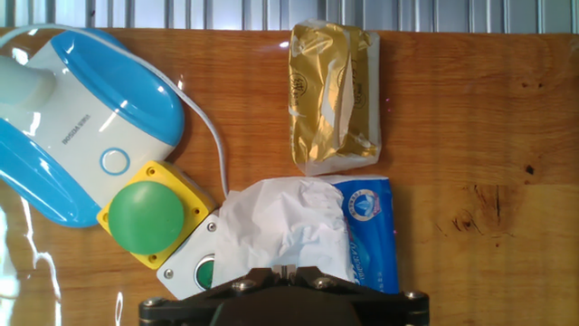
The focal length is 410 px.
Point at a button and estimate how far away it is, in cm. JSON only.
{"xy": [115, 162], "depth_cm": 38.8}
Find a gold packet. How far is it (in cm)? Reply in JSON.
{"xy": [335, 50], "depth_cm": 38.8}
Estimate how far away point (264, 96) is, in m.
0.429
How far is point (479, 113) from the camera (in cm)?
44.2
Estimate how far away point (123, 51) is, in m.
0.396
